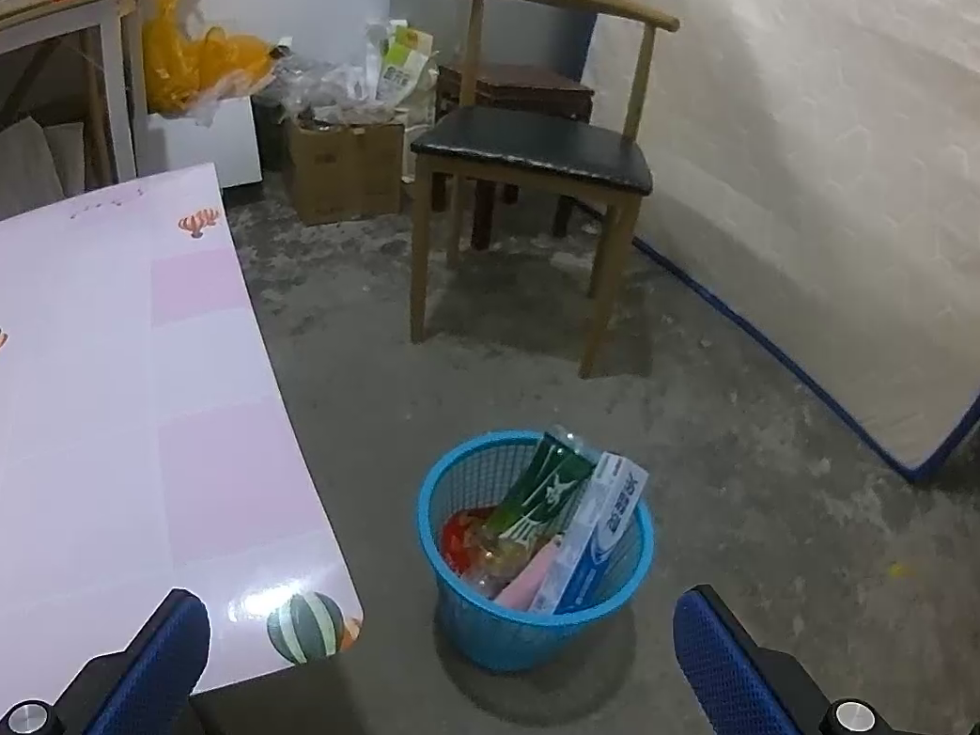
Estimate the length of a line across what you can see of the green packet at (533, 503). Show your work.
Real size ≈ 13.0 cm
Edges: (509, 540), (577, 440)
Size in the image = √((577 - 509)² + (540 - 440)²) = 121 px
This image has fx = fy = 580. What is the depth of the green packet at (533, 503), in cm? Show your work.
Distance = focal length · real size / size in the image = 580 · 13.0 / 121 = 62.3 cm
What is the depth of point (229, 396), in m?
0.30
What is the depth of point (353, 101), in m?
1.34
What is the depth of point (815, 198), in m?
0.99
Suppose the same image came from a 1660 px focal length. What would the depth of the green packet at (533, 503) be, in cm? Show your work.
Distance = focal length · real size / size in the image = 1660 · 13.0 / 121 = 178.3 cm
